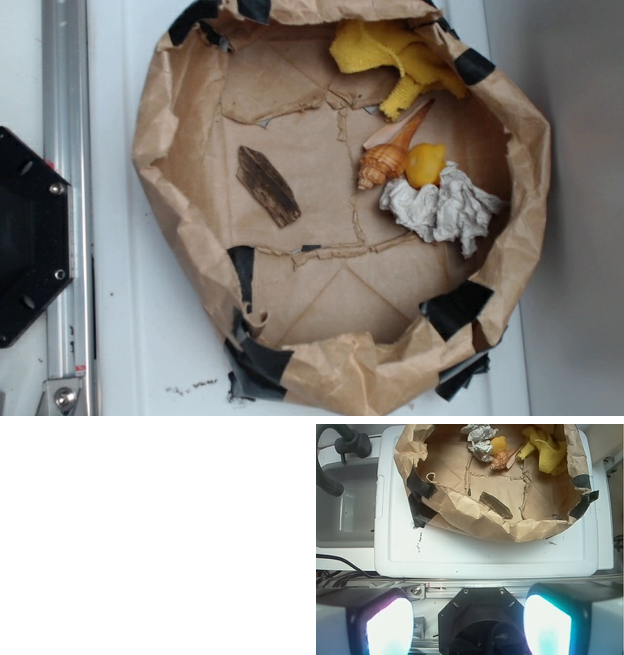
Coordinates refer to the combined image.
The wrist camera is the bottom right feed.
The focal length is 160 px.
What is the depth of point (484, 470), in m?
0.29
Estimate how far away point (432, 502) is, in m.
0.20
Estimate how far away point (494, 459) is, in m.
0.27
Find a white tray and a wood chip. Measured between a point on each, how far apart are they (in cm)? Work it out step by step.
White tray: at (484, 553), depth ≈ 28.6 cm
Wood chip: at (495, 504), depth ≈ 27.7 cm
Difference in the image plane ≈ 9.0 cm
Depth difference = 28.6 − 27.7 = 0.9 cm
Straight-line distance = √(difference in the image plane² + depth difference²) = √(9.0² + 0.9²) = 9.0 cm
